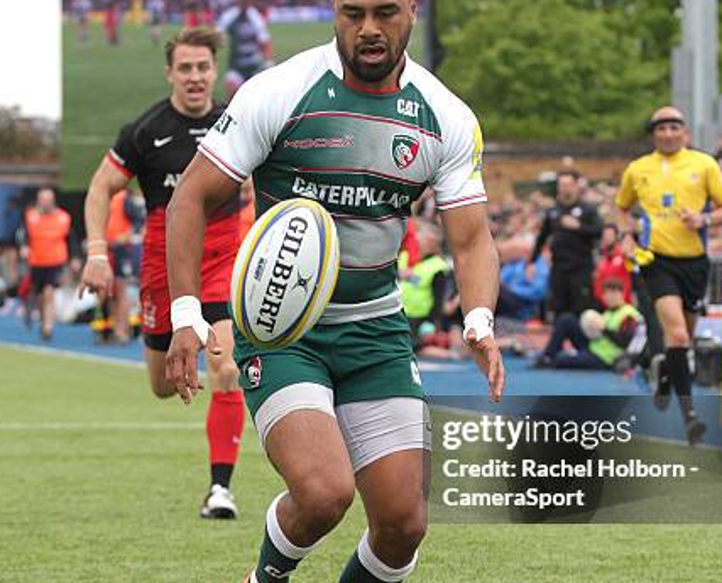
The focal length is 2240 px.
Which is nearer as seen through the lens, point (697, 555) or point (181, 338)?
point (181, 338)

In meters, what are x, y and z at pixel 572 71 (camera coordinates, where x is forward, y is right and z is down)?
(68.25, 6.43, -6.68)

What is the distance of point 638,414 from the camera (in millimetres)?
8385

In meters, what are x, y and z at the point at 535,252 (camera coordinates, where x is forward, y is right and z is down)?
(23.79, 1.85, -0.41)

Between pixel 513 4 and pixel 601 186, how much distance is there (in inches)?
1557

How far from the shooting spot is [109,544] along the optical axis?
9.85 metres

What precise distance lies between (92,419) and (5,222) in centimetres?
3301

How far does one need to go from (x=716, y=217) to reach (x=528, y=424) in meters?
7.96

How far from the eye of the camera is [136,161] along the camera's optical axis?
1047 cm

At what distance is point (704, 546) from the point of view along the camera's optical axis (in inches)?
382

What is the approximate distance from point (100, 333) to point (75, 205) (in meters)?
15.9

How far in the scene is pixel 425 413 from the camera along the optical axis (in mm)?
6359

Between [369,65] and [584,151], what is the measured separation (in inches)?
1804

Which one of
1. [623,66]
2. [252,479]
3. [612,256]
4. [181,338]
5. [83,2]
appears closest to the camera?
[181,338]

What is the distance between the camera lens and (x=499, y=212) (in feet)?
113

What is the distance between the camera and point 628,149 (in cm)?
5064

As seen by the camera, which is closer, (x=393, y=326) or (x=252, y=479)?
(x=393, y=326)

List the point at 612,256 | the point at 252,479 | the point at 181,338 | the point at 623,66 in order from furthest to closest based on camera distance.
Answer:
the point at 623,66
the point at 612,256
the point at 252,479
the point at 181,338

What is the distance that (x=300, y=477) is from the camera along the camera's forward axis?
20.0 ft

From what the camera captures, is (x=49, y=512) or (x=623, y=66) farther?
(x=623, y=66)

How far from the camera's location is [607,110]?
6894 cm

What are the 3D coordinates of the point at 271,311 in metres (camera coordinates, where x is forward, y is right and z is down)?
(6.08, -0.24, 0.06)

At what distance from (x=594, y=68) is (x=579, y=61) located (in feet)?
1.87
